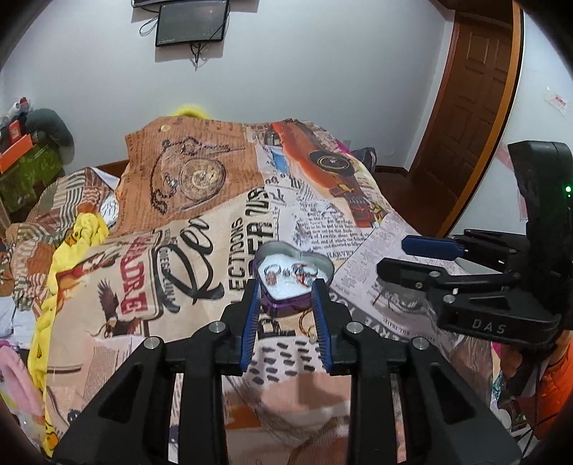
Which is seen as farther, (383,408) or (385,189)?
(385,189)

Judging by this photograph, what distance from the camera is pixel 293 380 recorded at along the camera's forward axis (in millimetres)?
169

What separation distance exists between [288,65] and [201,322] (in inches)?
57.37

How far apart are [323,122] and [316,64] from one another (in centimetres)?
45.7

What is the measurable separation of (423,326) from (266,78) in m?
1.449

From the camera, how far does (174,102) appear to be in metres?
1.048

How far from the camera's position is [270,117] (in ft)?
4.422

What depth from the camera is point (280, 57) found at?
1059mm

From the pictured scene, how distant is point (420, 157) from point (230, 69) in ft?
6.090

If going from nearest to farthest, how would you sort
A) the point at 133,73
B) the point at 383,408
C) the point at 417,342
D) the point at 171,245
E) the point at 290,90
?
the point at 383,408 → the point at 417,342 → the point at 171,245 → the point at 133,73 → the point at 290,90

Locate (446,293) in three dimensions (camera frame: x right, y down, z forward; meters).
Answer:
(0.087, 0.035, 0.094)

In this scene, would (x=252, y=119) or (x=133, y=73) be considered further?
(x=252, y=119)

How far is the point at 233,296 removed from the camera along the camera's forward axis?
25.7 cm

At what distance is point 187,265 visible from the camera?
0.282 meters

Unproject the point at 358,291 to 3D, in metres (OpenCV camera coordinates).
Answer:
(0.094, 0.081, 0.274)

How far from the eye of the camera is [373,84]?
133.5cm

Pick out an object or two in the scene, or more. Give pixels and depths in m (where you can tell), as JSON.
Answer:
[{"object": "brown door", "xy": [472, 107]}, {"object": "purple heart-shaped tin", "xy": [292, 282], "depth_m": 0.252}, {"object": "yellow cloth", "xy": [72, 243]}, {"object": "dark screen", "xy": [191, 21]}]

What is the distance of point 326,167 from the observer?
2.259 feet
